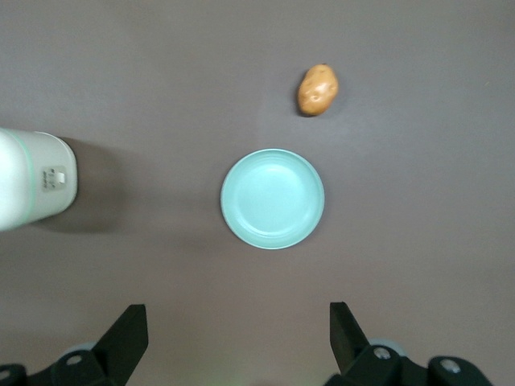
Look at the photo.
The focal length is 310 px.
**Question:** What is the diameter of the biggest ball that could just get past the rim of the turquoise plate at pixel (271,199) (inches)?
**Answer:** around 7 inches

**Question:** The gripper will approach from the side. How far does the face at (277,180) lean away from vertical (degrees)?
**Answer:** around 89 deg

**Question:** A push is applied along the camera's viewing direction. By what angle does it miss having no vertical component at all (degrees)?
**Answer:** around 82 deg

